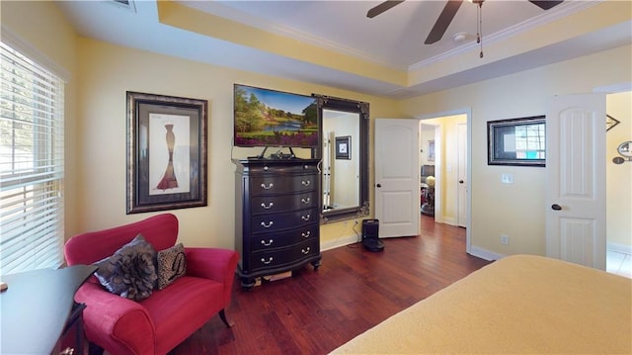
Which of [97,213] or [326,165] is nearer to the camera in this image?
[97,213]

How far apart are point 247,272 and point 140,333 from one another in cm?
132

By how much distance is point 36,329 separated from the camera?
752 mm

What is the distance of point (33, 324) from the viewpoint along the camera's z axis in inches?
30.4

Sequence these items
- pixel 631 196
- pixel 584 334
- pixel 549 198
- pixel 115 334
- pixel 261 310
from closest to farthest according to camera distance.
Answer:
pixel 584 334, pixel 115 334, pixel 261 310, pixel 549 198, pixel 631 196

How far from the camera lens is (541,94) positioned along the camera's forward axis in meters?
2.98

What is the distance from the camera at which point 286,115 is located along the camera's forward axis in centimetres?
305

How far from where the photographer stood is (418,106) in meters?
4.36

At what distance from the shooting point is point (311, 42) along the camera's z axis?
9.32 feet

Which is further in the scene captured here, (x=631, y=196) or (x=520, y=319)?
(x=631, y=196)

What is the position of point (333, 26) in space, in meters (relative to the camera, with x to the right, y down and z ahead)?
(0.18, -1.54, 2.58)

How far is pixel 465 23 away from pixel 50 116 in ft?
12.1

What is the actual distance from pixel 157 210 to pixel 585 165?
4405mm

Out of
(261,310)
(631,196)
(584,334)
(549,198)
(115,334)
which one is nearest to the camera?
(584,334)

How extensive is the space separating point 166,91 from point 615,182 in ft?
20.2

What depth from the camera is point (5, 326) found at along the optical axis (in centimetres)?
76

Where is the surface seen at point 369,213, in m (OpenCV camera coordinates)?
(0.92, 0.61, 4.34)

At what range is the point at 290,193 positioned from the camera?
2.82 metres

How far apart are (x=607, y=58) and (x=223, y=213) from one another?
14.2 feet

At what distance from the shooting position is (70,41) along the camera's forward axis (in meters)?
2.10

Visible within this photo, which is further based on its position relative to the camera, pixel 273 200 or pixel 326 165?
pixel 326 165

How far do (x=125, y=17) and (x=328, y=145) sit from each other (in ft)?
8.64

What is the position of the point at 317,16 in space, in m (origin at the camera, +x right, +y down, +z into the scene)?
(0.01, -1.52, 2.40)
